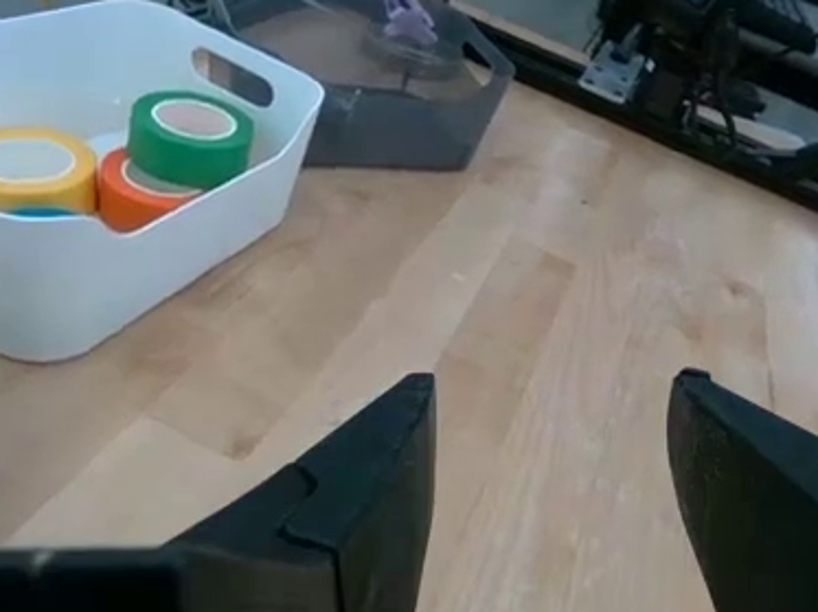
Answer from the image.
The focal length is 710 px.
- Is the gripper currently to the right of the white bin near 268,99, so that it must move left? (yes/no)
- yes
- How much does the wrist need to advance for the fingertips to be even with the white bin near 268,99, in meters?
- about 0.307 m
